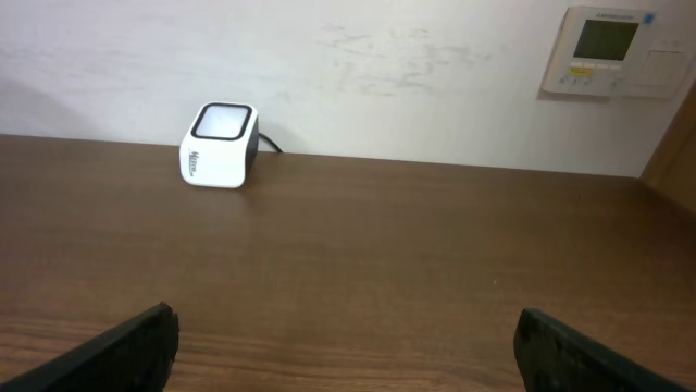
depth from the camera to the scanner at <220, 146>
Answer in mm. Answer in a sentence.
The scanner at <220, 146> sits about 477 mm away.
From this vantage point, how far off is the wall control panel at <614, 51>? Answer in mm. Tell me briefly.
Close to 554 mm.
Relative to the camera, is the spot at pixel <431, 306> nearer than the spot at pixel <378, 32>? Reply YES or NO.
YES
